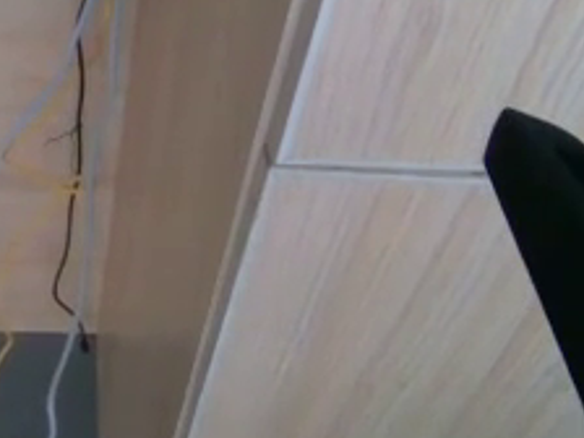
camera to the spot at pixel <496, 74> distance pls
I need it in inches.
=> 14.5 inches
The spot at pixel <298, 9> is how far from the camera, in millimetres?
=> 334 millimetres
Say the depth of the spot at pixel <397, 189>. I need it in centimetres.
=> 40.7 centimetres
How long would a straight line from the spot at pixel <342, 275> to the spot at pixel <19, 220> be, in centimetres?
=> 67.4 centimetres
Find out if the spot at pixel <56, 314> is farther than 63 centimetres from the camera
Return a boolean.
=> true
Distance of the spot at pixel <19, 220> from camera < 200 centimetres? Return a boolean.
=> true
